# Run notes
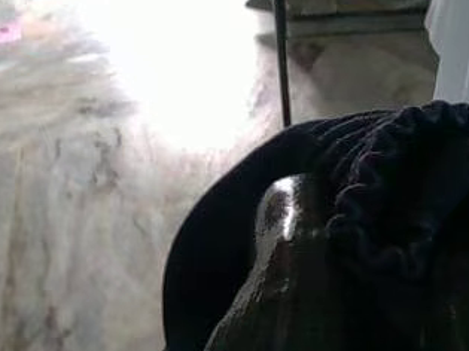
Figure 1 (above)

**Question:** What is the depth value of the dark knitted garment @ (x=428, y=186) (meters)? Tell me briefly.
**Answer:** The depth is 0.07 m.

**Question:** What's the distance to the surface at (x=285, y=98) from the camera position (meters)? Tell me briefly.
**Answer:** Estimated at 1.16 m.

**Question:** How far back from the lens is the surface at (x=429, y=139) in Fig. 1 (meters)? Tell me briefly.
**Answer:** Close to 0.07 m.

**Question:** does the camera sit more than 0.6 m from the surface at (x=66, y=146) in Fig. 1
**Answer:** yes

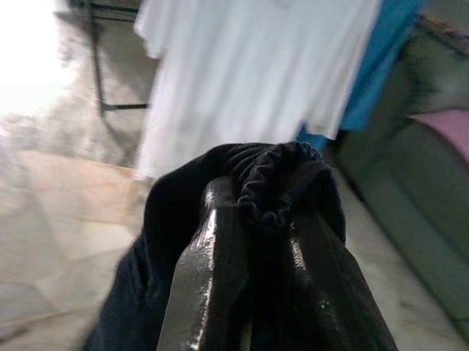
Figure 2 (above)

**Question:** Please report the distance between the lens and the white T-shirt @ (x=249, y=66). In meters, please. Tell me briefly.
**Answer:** It's 0.61 m away.

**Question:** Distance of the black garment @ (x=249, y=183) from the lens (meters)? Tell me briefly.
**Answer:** Maybe 0.07 m.

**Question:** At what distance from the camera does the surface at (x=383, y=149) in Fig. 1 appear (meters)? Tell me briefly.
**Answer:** The camera is 0.07 m from the surface at (x=383, y=149) in Fig. 1.

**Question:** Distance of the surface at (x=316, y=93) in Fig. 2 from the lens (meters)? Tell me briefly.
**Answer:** The camera is 0.64 m from the surface at (x=316, y=93) in Fig. 2.

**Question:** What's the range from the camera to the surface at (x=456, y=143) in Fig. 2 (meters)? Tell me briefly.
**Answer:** Roughly 0.79 m from the viewpoint.

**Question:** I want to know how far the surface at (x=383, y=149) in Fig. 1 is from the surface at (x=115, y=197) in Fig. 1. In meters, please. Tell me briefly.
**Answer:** ~1.23 m

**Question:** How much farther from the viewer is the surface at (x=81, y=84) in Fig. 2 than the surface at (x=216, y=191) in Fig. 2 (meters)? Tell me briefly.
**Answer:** It's 0.97 m deeper.

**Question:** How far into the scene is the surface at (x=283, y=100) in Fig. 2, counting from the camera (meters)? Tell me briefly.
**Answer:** That's 0.63 m.

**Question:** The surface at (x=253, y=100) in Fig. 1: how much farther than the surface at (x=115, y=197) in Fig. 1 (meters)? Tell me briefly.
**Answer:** Roughly 0.22 m farther from the camera.

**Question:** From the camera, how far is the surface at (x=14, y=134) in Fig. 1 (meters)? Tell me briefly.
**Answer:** Its depth is about 1.47 m.

